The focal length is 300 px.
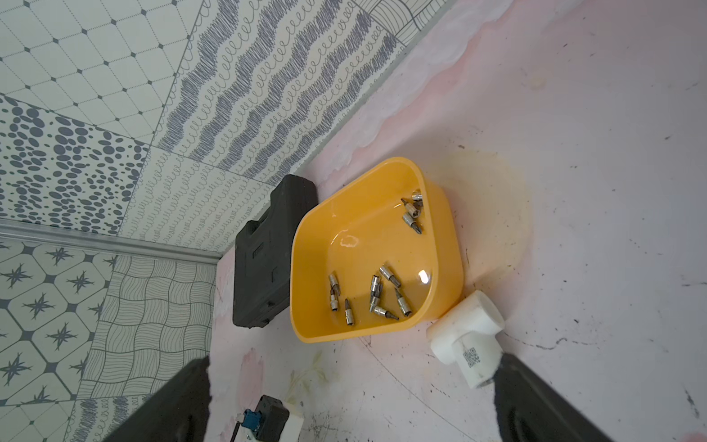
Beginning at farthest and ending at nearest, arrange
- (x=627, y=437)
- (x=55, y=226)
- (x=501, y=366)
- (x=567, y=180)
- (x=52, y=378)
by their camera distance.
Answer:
(x=55, y=226) > (x=52, y=378) > (x=567, y=180) > (x=627, y=437) > (x=501, y=366)

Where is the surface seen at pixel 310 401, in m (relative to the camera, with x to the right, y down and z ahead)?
(-0.062, 0.242, 0.455)

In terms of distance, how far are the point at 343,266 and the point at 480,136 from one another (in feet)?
0.809

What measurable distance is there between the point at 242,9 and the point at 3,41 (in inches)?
12.46

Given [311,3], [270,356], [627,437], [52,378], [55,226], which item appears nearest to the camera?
[627,437]

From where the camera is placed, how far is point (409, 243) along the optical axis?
14.40 inches

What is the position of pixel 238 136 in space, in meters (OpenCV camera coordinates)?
(-0.222, -0.154, 0.571)

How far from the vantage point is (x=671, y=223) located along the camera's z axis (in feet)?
0.669

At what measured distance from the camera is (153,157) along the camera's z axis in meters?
0.582

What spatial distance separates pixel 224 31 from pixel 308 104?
170 mm

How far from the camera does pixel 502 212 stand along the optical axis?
0.291 metres

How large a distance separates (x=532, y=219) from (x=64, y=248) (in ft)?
3.205

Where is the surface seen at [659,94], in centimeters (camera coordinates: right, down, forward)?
(22.3, -8.6, 21.8)

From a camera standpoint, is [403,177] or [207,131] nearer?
[403,177]

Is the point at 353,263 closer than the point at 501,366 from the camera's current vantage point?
No

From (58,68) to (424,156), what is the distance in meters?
0.533

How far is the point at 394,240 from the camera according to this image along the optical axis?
386 mm

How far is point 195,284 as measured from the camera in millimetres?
898

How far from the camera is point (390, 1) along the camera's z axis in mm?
409

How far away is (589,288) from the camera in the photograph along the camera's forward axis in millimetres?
231

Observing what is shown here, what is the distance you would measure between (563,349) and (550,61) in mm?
237

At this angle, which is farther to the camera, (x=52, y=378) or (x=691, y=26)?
(x=52, y=378)

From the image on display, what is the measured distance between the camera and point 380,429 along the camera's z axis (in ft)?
1.152
